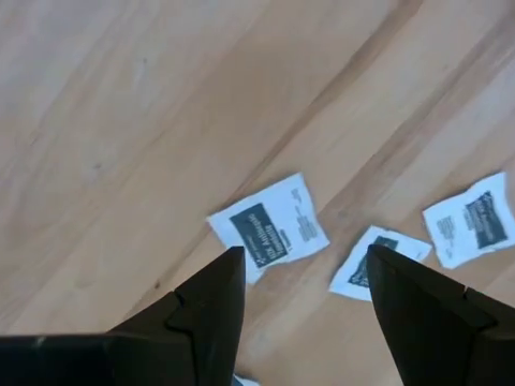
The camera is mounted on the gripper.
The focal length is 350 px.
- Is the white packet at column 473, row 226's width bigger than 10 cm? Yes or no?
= No.
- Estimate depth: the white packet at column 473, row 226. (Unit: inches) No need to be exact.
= 9
